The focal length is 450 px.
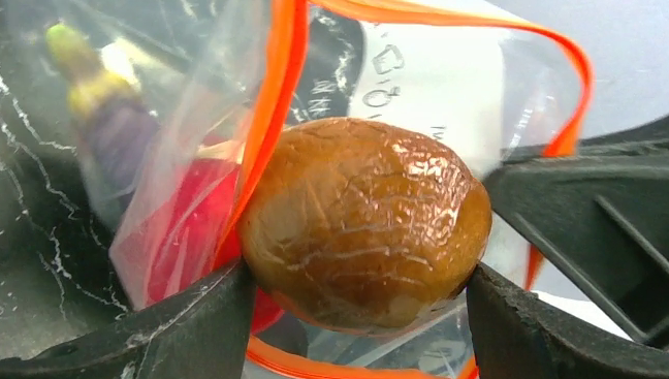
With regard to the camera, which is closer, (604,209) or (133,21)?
(604,209)

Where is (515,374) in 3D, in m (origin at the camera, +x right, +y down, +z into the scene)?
(0.040, 0.041, 0.094)

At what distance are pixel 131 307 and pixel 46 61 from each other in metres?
0.174

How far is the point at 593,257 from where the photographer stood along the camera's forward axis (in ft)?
0.451

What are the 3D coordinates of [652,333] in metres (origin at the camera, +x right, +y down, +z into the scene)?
(0.105, 0.047, 0.137)

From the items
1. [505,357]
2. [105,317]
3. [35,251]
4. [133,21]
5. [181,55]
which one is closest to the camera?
[505,357]

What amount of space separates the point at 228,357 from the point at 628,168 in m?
0.126

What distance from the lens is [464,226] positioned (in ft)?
0.390

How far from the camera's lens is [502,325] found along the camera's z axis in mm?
104

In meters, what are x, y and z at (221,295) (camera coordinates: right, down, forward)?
(-0.029, 0.028, 0.116)

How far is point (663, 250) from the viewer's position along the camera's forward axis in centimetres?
13.8

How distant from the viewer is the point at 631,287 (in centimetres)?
14.3

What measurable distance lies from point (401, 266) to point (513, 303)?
0.093ft

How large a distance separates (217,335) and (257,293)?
37mm

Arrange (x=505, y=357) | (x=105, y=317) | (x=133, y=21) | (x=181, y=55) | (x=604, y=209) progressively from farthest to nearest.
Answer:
(x=181, y=55) → (x=133, y=21) → (x=105, y=317) → (x=604, y=209) → (x=505, y=357)

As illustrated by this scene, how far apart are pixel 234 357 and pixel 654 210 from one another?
0.443 ft

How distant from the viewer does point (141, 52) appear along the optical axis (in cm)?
36.0

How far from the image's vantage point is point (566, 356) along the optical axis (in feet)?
0.230

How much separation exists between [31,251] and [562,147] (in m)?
0.304

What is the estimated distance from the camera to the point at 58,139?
0.307 m

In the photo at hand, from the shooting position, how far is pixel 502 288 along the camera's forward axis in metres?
0.111

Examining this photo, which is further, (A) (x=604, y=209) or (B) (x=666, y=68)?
(B) (x=666, y=68)

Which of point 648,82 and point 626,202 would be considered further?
point 648,82
